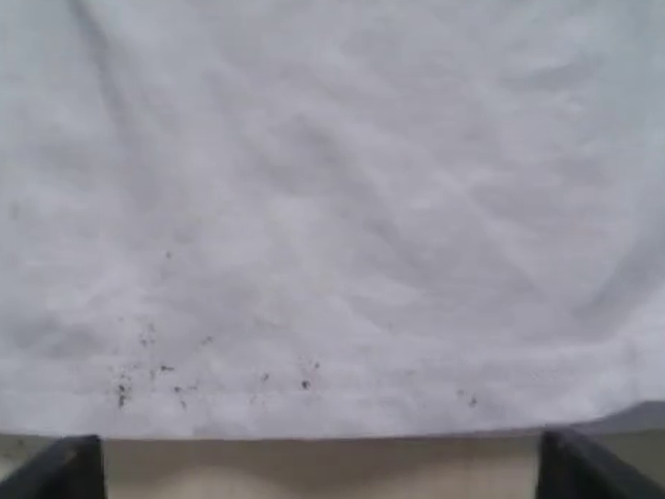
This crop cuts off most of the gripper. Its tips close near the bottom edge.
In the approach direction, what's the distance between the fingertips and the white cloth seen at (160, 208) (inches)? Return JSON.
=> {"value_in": 3.5}
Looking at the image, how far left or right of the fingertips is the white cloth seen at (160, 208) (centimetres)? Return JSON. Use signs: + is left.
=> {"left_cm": 4.3}
